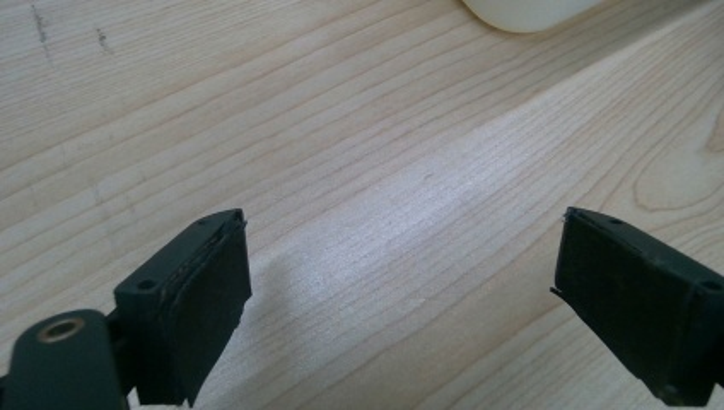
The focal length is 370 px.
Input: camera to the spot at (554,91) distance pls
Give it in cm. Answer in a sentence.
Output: The spot at (554,91) sits about 15.3cm away.
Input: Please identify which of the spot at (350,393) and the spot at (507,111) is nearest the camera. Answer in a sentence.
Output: The spot at (350,393) is closest.
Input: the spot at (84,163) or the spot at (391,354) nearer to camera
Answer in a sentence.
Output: I'd say the spot at (391,354).
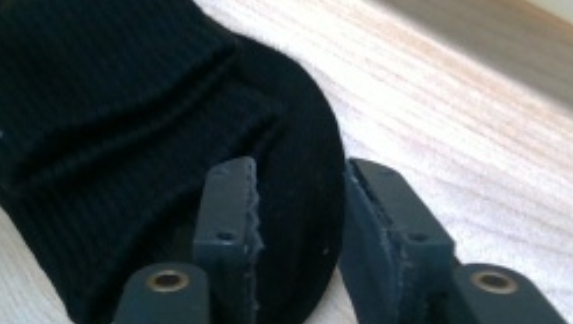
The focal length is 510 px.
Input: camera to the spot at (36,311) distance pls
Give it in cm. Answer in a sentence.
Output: The spot at (36,311) sits about 14.2cm away.
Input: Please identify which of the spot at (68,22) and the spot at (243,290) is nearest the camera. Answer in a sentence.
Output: The spot at (243,290) is closest.
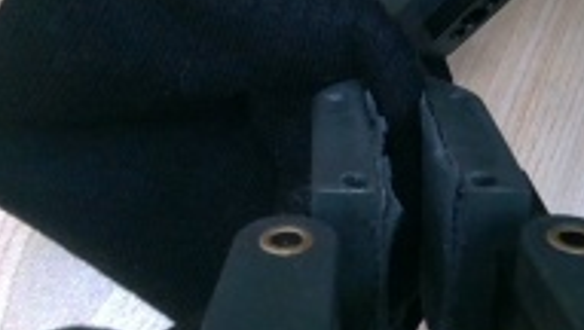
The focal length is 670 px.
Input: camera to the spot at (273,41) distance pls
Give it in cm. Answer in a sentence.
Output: The spot at (273,41) sits about 8.9cm away.
